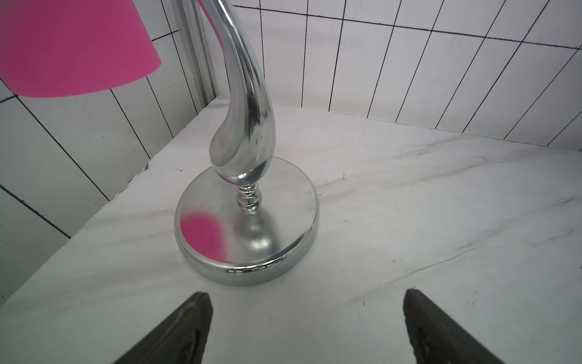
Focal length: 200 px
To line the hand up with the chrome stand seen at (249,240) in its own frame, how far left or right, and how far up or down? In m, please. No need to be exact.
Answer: It's 0.04 meters left and 0.04 meters down in the gripper's frame.
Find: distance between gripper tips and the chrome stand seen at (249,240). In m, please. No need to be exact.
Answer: 0.10 meters away.
